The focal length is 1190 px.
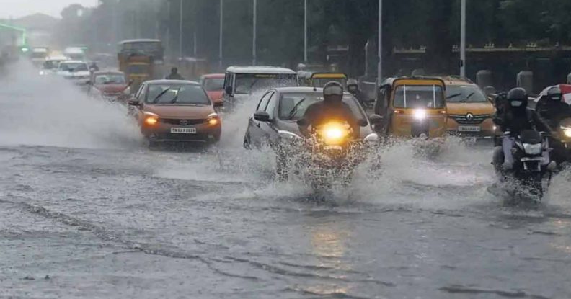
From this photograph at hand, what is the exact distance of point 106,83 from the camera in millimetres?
44723

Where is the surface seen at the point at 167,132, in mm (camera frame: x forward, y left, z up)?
(23543, 2327, 342)

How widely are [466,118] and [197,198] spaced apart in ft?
37.6

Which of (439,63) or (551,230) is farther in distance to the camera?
(439,63)

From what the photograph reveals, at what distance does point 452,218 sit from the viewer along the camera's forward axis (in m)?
12.8

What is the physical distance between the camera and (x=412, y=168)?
19.0 metres

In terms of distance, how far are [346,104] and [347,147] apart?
4.43 ft

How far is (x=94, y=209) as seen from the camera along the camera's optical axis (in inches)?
535

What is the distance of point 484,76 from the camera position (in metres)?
48.2

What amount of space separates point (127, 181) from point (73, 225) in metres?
4.85

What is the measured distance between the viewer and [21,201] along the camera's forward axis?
47.3 feet

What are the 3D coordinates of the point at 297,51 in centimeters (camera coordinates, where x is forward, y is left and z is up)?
(6963, -69, 573)

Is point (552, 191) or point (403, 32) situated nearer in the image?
point (552, 191)

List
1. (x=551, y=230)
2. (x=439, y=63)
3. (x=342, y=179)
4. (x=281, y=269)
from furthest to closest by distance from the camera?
1. (x=439, y=63)
2. (x=342, y=179)
3. (x=551, y=230)
4. (x=281, y=269)

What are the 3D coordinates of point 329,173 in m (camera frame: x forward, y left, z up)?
(14.43, -0.53, -0.29)

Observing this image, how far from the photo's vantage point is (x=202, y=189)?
52.2ft

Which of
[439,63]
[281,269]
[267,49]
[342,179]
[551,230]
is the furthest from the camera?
[267,49]

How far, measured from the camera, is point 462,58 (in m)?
37.7

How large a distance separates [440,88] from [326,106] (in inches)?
384

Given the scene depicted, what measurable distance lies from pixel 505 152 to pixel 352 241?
356cm

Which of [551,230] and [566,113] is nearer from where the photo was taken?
[551,230]

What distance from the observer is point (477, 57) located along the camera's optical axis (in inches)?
2078

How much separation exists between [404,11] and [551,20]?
14.6 m
